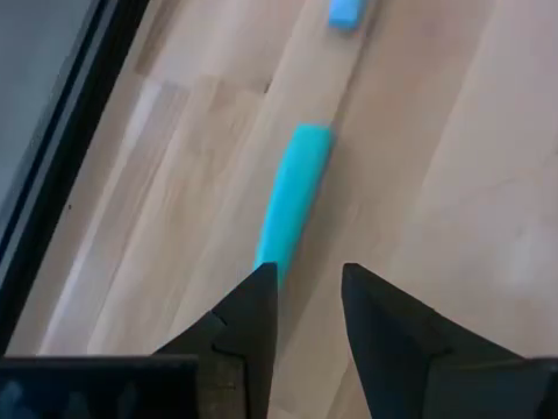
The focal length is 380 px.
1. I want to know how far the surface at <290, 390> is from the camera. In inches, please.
6.9
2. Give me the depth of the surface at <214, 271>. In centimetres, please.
19.6
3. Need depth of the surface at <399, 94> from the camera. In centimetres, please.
18.1
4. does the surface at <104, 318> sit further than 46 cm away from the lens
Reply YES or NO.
NO
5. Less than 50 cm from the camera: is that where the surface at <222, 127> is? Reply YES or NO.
YES
